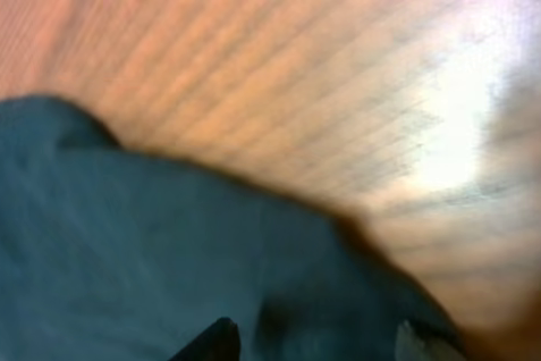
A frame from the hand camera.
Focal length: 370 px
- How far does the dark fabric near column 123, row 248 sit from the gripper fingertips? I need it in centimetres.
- 10.5 cm
